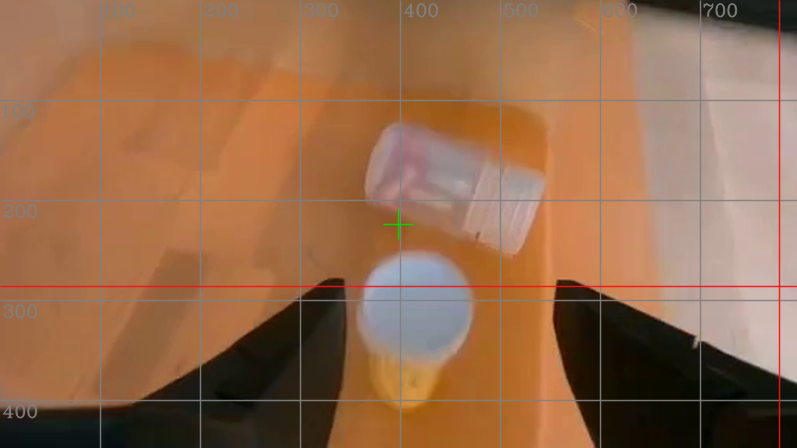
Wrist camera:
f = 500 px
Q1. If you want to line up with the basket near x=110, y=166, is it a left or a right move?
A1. Easy: left.

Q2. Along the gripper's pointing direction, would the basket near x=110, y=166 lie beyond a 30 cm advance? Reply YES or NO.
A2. NO

